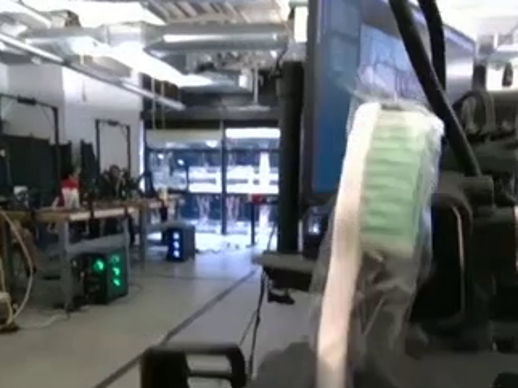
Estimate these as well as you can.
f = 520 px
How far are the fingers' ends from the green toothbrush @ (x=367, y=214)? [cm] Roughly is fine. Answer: 3 cm
